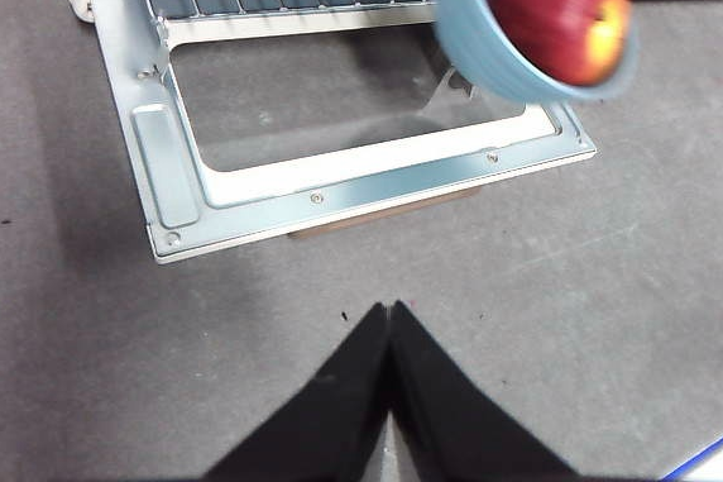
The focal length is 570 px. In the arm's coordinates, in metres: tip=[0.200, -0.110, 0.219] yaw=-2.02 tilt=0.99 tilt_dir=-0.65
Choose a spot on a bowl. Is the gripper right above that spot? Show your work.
Bowl: pixel (482, 14)
Spot straight below the gripper: (272, 467)
Error right in the picture ≈ 0.057 m
Error up in the picture ≈ 0.167 m
Picture right, in the arm's axes = (cos(yaw), sin(yaw)) = (cos(-2.02), sin(-2.02)) = (-0.434, -0.901)
Picture up, in the arm's axes = (-sin(yaw), cos(yaw)) = (0.901, -0.434)
Move = error right * picture right + error up * picture up = 0.057 * (-0.434, -0.901) + 0.167 * (0.901, -0.434) = (0.126, -0.124) m
Goal = tip + move = (0.200, -0.110) + (0.126, -0.124) = (0.326, -0.234) m
Length of the move = sqrt(0.126^2 + (-0.124)^2) = 0.177 m
Lined up (within 0.02 m)? 0.177 >= 0.02, so no
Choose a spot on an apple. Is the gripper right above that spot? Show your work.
Apple: pixel (558, 14)
Spot straight below the gripper: (272, 467)
Error right in the picture ≈ 0.098 m
Error up in the picture ≈ 0.179 m
Picture right, in the arm's axes = (cos(yaw), sin(yaw)) = (cos(-2.02), sin(-2.02)) = (-0.434, -0.901)
Picture up, in the arm's axes = (-sin(yaw), cos(yaw)) = (0.901, -0.434)
Move = error right * picture right + error up * picture up = 0.098 * (-0.434, -0.901) + 0.179 * (0.901, -0.434) = (0.119, -0.166) m
Goal = tip + move = (0.200, -0.110) + (0.119, -0.166) = (0.319, -0.276) m
Length of the move = sqrt(0.119^2 + (-0.166)^2) = 0.204 m
Lined up (within 0.02 m)? 0.204 >= 0.02, so no
